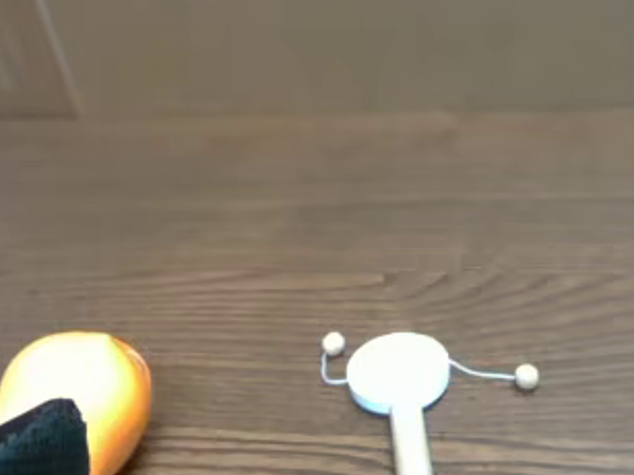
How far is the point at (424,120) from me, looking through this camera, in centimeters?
58.0 centimeters
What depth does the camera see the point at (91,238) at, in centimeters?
49.8 centimeters
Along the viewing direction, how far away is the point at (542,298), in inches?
14.4 inches
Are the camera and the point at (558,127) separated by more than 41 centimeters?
Yep
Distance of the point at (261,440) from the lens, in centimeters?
31.9 centimeters
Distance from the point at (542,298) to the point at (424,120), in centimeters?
25.6 centimeters
